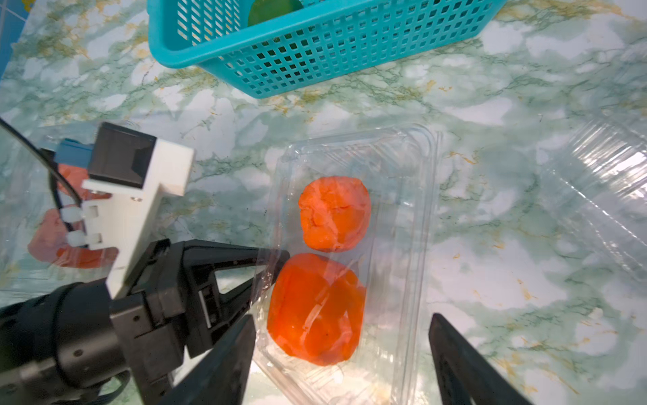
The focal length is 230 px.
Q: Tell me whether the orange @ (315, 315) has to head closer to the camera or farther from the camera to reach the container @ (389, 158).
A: Farther.
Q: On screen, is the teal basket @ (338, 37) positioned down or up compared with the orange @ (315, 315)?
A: Up.
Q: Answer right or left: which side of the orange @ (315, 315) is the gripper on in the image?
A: Right.
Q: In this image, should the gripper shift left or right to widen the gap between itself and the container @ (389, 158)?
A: Left.
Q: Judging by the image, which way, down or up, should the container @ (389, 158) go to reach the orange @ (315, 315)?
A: Down.
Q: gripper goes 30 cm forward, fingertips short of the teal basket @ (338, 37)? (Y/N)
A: N.
